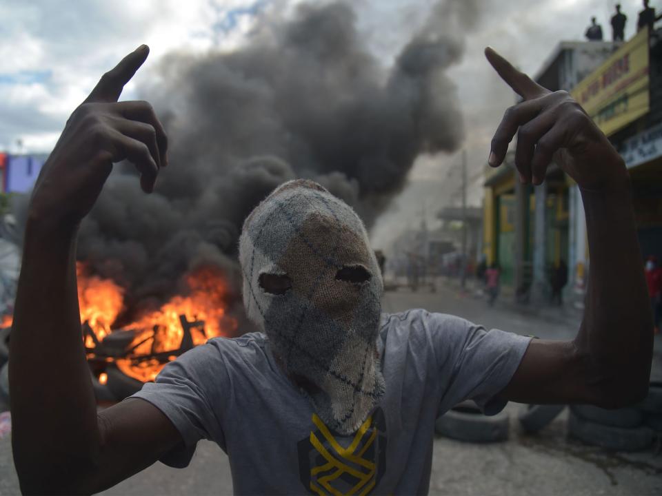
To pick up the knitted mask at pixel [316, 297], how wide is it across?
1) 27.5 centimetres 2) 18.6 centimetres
2
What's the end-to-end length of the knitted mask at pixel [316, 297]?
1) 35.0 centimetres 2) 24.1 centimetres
1
